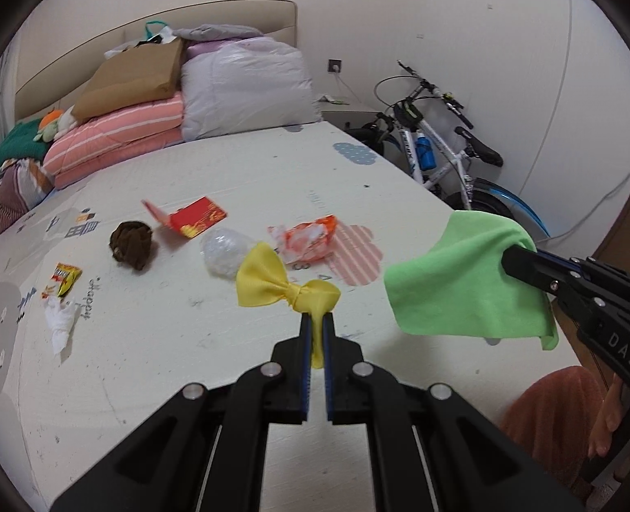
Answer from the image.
[request] Which has more distance from the camera: the surface at (347, 233) or the surface at (509, 156)?
[reply] surface at (509, 156)
[request] Given 30 cm, is the yellow ribbon bow nearer the camera than that? Write 1 for yes and 0 for no. If it isn't there, say "absent".
[reply] 1
[request] what's the real distance the red envelope located at (194, 218) to the surface at (182, 221)
Measure in centimeters. Number only. If it isn't there, say "absent".
[reply] 2.3
[request] Find an orange wrapper. Give the pixel, then the depth in centimeters. If it isn't there, say "absent".
[reply] (312, 237), 33.8 cm
[request] depth of the surface at (503, 402)
Measure in centimeters. Number only.
[reply] 21.7
